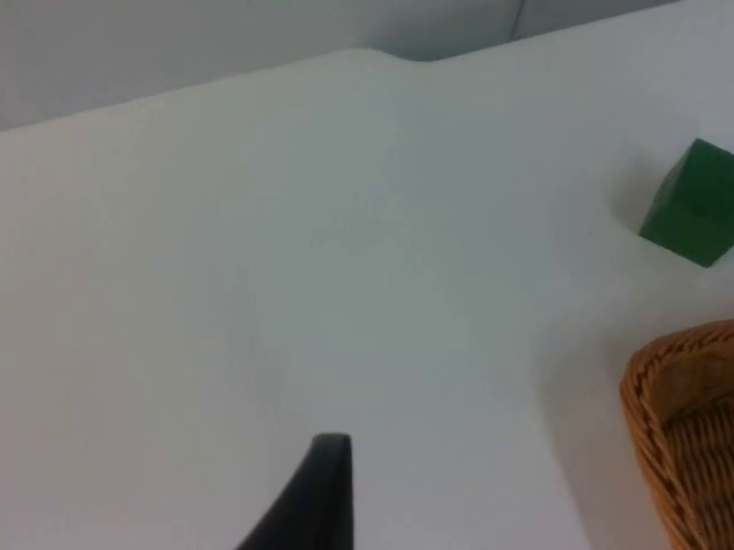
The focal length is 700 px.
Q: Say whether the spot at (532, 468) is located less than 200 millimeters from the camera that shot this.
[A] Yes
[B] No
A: B
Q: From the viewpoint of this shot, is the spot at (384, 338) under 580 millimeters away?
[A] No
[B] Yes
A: B
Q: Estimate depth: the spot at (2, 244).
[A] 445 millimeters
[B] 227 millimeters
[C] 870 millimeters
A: A
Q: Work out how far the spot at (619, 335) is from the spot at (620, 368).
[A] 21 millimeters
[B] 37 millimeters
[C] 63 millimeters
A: A
